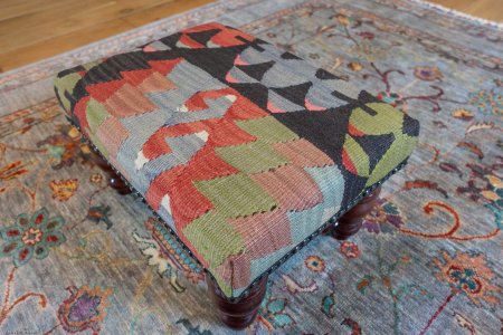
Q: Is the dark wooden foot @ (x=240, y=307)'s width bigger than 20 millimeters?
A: Yes
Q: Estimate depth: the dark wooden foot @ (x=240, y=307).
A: 788 millimeters from the camera.
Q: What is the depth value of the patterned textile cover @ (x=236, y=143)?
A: About 800 millimeters.
